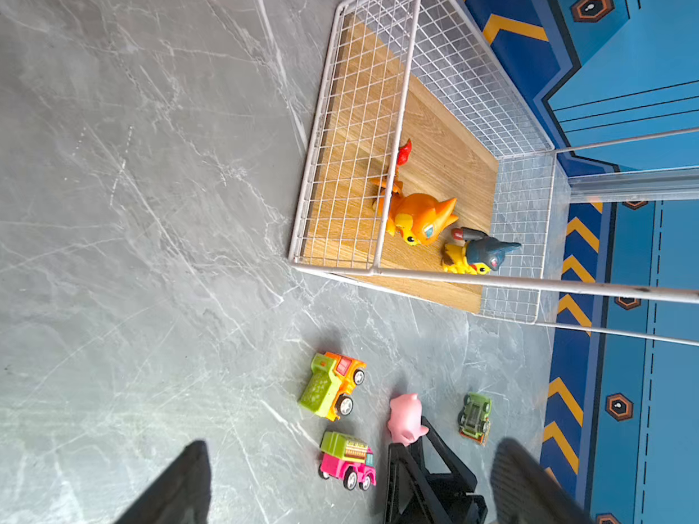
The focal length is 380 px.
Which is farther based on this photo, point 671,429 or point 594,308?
point 594,308

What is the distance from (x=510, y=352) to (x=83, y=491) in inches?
21.61

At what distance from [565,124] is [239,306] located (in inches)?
26.57

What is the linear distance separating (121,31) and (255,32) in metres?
0.083

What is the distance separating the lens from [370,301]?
346 mm

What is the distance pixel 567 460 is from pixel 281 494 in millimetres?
695

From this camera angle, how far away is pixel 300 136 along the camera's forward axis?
10.91 inches

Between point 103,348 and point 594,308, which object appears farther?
point 594,308

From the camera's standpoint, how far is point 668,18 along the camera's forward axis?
17.07 inches

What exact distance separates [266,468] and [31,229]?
0.200 meters

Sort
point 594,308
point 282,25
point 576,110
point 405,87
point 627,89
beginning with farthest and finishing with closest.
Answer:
point 594,308
point 576,110
point 627,89
point 282,25
point 405,87

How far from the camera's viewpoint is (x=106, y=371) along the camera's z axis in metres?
0.200

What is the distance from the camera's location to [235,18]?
0.236 m

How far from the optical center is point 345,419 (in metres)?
0.329

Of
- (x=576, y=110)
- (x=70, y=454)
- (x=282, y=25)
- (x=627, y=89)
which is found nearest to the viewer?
(x=70, y=454)

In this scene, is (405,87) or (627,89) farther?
(627,89)

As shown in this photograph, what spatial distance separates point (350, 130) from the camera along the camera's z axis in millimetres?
295

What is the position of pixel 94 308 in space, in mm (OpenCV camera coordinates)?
(-129, 22, 194)

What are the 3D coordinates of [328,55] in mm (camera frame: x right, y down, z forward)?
(-16, -151, 289)

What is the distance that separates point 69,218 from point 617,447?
888 millimetres

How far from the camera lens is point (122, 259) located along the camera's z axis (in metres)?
0.201

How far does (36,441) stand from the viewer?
0.596 feet

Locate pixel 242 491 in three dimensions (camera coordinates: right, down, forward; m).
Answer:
(-0.072, 0.144, 0.262)
